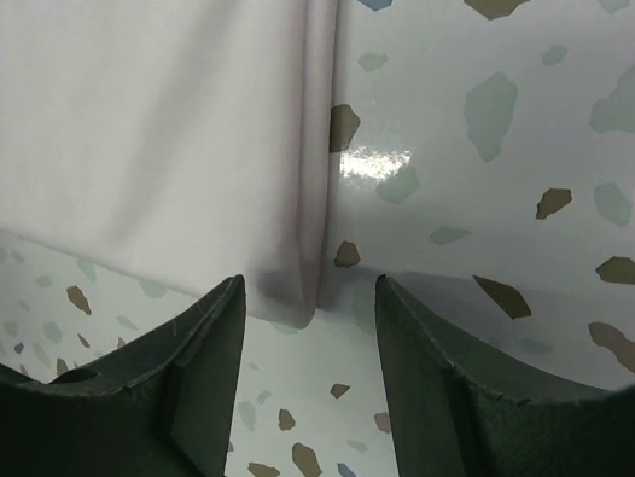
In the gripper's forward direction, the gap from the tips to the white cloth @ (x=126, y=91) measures 7 cm.
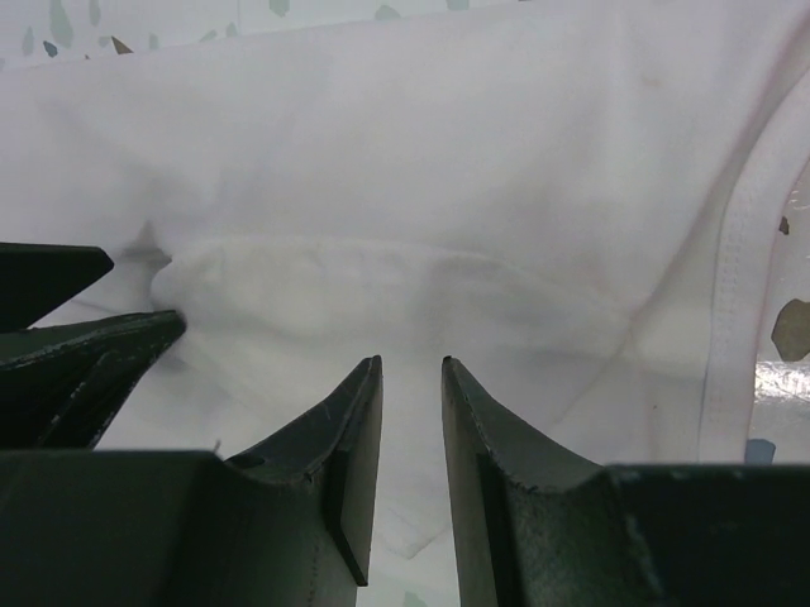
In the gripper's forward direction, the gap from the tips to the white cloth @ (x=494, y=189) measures 7 cm.
